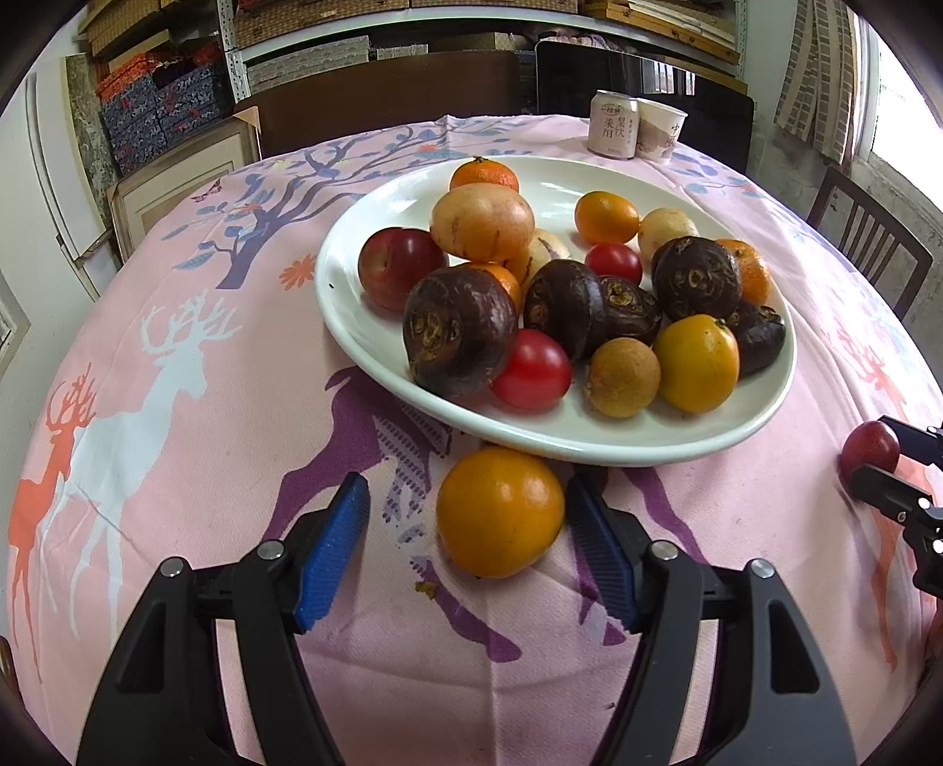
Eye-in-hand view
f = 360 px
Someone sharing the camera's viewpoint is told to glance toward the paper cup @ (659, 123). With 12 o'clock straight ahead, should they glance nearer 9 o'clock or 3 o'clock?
3 o'clock
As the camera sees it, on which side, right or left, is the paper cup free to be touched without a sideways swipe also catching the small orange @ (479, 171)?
Right
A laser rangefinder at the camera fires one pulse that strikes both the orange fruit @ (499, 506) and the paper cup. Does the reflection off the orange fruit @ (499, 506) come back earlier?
Yes
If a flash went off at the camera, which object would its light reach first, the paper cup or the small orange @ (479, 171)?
The small orange
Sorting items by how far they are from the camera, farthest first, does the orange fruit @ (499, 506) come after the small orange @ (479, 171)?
Yes
